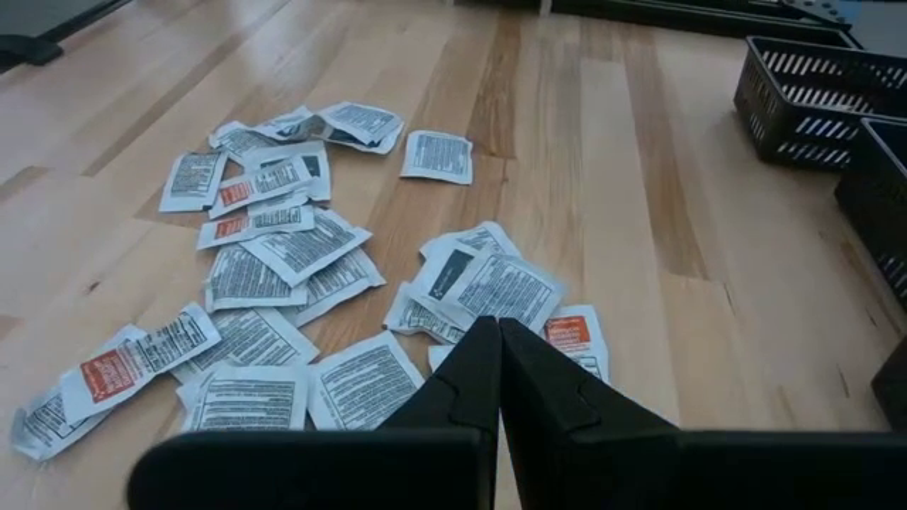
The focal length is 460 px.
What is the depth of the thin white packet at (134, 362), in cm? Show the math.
Actual size ~ 2.0 cm
Endpoints: (124, 343), (146, 383)
Apparent size = sqrt((146 - 124)**2 + (383 - 343)**2) = 46 px
Distance = focal length * actual size / apparent size = 460 * 2.0 / 46 = 20.0 cm
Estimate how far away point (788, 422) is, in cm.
21.0
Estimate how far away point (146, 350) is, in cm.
20.2
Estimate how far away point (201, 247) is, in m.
0.24
